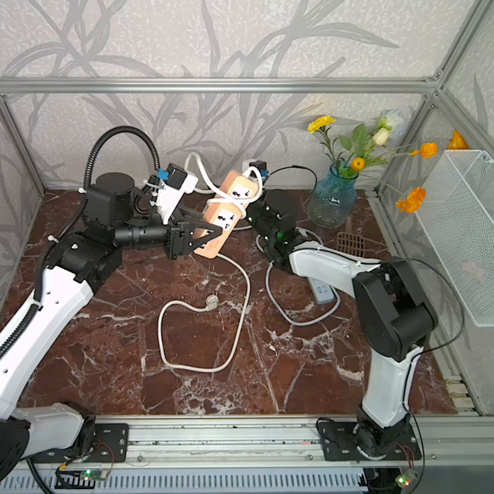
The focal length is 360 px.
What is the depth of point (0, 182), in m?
1.037
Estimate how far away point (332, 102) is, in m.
1.032
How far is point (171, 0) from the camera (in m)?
0.825
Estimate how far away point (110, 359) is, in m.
0.868
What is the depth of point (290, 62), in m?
0.937
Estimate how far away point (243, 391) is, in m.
0.820
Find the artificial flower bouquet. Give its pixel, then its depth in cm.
(351, 156), 101.8 cm
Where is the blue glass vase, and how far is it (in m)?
(332, 199), 1.048 m
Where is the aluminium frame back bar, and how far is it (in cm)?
(408, 86), 96.2 cm
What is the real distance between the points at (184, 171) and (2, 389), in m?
0.373
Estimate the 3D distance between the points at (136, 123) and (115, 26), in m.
0.277
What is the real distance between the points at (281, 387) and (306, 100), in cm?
76.9
